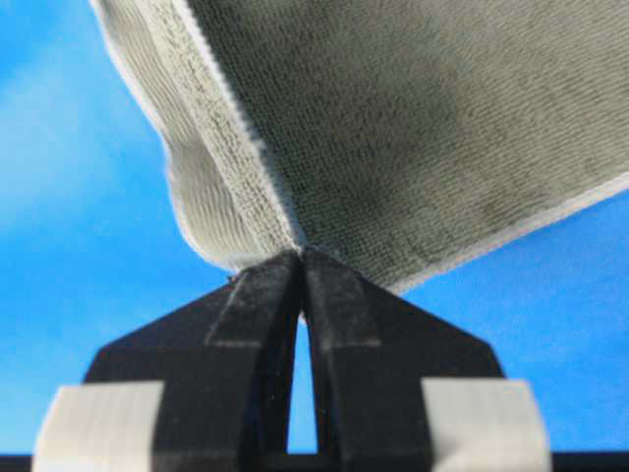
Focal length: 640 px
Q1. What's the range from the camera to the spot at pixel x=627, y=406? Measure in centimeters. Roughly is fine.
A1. 21 cm

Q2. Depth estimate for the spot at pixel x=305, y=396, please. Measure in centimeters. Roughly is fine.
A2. 26 cm

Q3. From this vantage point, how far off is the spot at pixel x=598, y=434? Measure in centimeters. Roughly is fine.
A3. 21 cm

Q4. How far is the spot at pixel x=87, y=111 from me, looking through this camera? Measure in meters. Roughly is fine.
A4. 0.26 m

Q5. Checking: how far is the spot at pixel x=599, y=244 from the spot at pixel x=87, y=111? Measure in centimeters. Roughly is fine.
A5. 20 cm

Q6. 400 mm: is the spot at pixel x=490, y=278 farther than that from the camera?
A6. no

